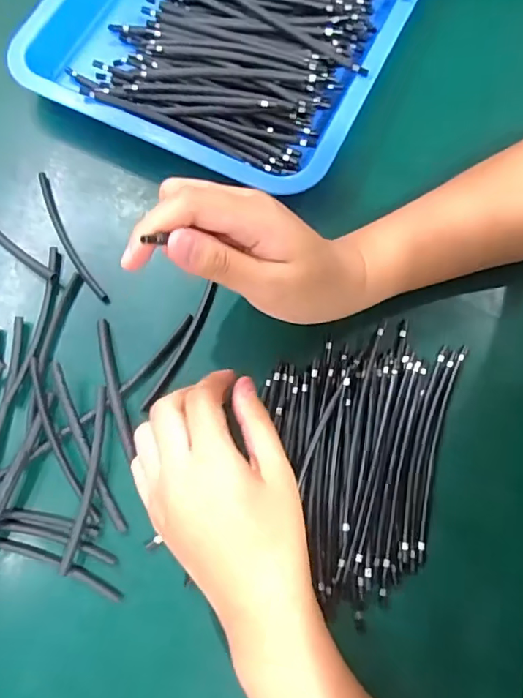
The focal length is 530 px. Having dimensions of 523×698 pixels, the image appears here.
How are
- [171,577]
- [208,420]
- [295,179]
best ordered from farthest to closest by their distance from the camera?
1. [295,179]
2. [171,577]
3. [208,420]

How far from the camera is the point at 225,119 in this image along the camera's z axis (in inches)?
15.04

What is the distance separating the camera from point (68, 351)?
0.36 metres

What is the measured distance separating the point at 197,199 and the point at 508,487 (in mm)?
268

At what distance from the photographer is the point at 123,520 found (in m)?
0.33

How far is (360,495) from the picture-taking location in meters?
0.33

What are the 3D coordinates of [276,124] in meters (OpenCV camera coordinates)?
(0.011, -0.171, 0.396)

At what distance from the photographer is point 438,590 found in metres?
0.33

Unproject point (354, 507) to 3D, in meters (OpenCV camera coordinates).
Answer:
(0.056, 0.096, 0.324)

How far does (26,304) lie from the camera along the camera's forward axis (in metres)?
0.37

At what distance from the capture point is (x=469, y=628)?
320mm

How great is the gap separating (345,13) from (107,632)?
1.493 feet

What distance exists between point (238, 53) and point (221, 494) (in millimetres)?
313

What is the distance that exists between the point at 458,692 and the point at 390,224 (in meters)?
0.28

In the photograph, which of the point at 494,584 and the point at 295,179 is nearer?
the point at 494,584

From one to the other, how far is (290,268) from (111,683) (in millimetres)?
256

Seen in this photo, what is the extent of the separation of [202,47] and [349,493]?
0.33 meters

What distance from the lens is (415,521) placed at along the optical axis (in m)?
0.33

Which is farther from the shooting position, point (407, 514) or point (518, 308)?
point (518, 308)

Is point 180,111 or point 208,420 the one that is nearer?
point 208,420

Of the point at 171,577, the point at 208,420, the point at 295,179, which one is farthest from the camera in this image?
the point at 295,179

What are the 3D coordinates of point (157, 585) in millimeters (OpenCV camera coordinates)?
(-62, 141, 317)

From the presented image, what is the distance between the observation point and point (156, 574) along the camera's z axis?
1.046 feet
